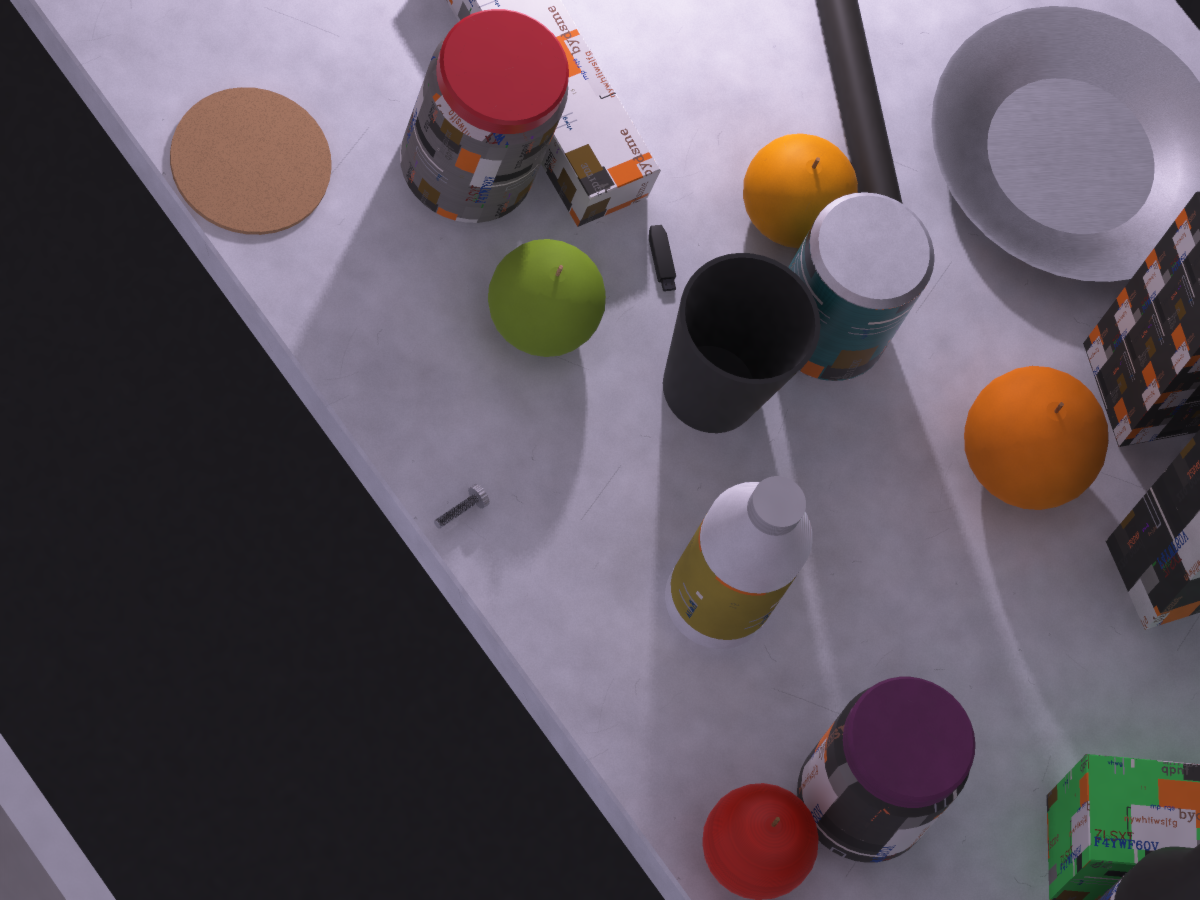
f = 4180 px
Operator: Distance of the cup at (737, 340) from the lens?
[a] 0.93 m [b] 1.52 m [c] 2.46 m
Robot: [c]
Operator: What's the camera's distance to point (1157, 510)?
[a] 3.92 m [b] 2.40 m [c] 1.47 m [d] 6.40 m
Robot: [b]
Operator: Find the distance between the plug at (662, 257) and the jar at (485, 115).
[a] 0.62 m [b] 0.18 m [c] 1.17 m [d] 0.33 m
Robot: [b]
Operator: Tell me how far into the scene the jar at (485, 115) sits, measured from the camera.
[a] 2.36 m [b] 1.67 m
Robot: [a]
